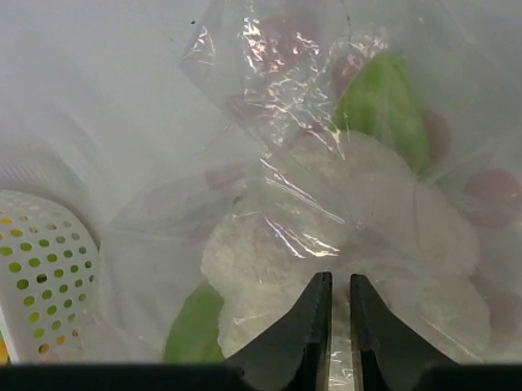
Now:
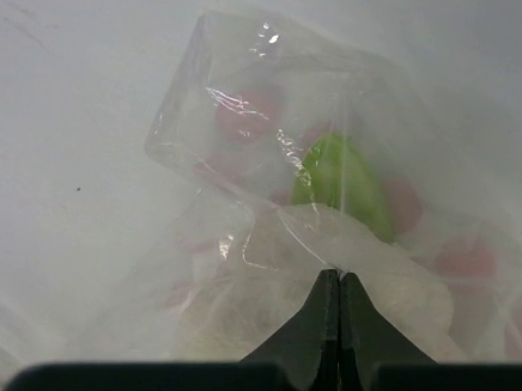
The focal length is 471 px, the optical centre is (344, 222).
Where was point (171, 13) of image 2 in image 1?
out of view
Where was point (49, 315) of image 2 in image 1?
[128, 151]
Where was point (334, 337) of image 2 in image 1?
on the gripper
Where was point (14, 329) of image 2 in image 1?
[87, 154]
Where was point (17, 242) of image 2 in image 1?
[107, 63]
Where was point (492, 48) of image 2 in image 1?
out of view
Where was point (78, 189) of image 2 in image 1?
[192, 23]
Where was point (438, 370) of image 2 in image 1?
on the gripper
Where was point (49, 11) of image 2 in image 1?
out of view
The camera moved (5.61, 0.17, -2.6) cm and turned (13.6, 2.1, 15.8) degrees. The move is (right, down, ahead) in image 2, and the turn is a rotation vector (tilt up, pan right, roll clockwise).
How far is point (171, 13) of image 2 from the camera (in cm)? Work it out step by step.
Same point in image 1: out of view, so can't triangulate
Depth by eye ≈ 23.3 cm
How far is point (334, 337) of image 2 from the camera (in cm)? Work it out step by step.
Same point in image 1: it moves with the camera, so can't triangulate
Depth by eye ≈ 9.3 cm
